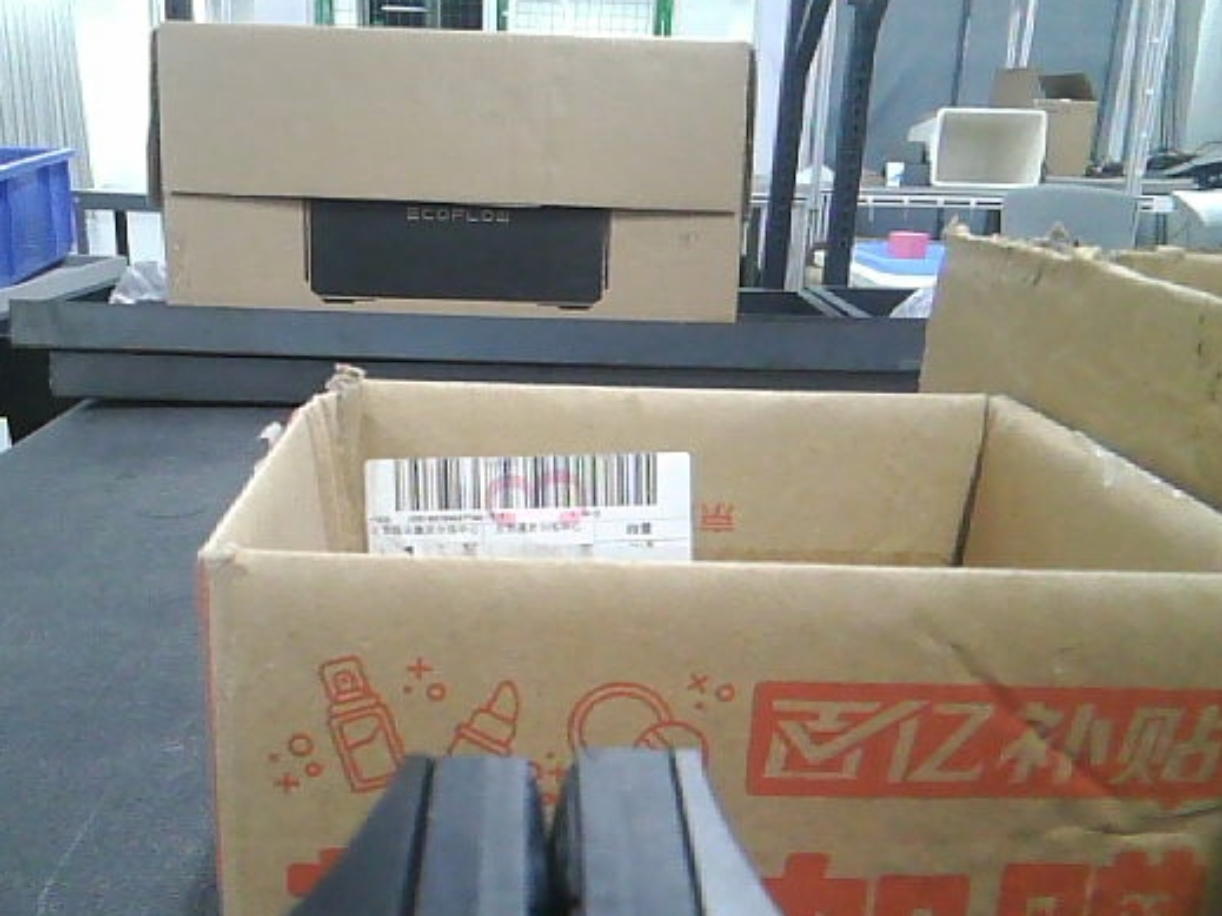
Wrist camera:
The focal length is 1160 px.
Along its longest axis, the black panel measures 9 in.
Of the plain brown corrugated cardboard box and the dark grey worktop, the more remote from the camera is the dark grey worktop.
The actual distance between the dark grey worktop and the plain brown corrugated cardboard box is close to 17 in.
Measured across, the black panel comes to 3 in.
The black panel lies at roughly 37 in from the camera.
